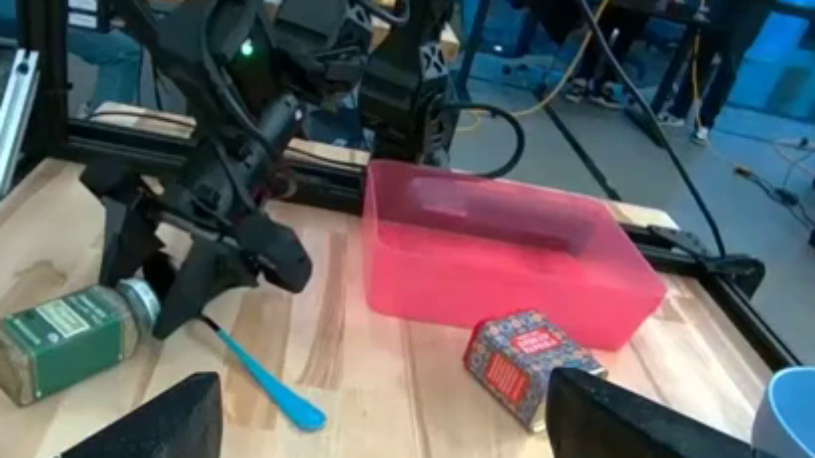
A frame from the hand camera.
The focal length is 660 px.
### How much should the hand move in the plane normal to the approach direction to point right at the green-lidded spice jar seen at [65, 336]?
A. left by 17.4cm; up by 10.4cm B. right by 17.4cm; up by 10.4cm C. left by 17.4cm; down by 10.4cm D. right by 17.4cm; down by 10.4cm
C.

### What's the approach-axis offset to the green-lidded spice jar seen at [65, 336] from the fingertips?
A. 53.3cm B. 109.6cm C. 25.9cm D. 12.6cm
C.

